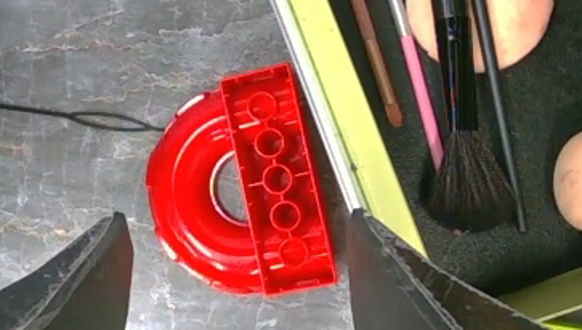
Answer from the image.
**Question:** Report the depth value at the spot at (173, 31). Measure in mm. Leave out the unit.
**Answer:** 324

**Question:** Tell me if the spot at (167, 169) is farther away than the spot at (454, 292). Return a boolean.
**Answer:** true

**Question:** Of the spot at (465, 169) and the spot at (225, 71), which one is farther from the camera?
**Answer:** spot at (225, 71)

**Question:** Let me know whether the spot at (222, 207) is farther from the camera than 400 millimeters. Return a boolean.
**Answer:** false

